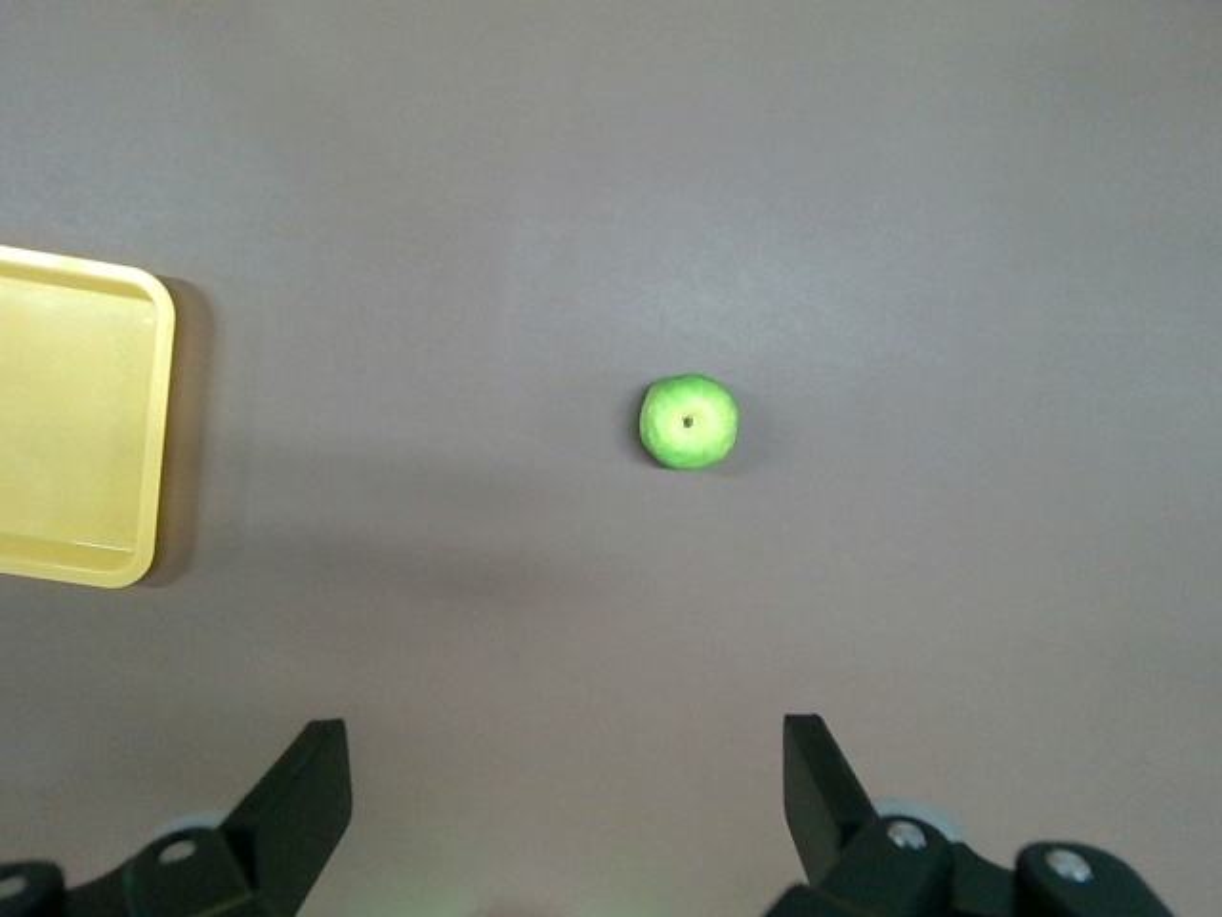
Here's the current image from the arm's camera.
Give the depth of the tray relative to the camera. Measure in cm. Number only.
60.6
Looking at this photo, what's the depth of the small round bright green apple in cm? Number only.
56.3
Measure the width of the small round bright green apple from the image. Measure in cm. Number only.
7.5
